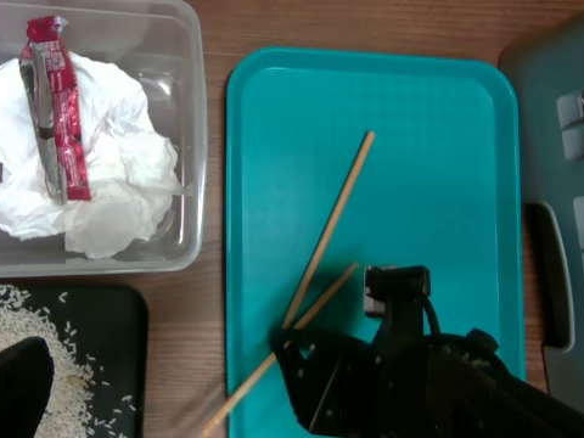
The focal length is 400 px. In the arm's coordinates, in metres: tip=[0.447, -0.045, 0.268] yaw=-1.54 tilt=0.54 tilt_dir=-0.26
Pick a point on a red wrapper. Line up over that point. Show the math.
Red wrapper: pixel (57, 99)
Spot straight below the gripper: (189, 272)
Offset right in the image: about -0.096 m
Offset up in the image: about 0.125 m
Image right, in the arm's axes = (cos(yaw), sin(yaw)) = (cos(-1.54), sin(-1.54)) = (0.031, -1.000)
Image up, in the arm's axes = (-sin(yaw), cos(yaw)) = (1.000, 0.031)
Move = offset right * image right + offset up * image up = -0.096 * (0.031, -1.000) + 0.125 * (1.000, 0.031) = (0.122, 0.100) m
Target = tip + move = (0.447, -0.045) + (0.122, 0.100) = (0.569, 0.055) m
Length of the move = sqrt(0.122^2 + 0.100^2) = 0.158 m
Lined up before the move (within 0.02 m)? 0.158 >= 0.02, so no
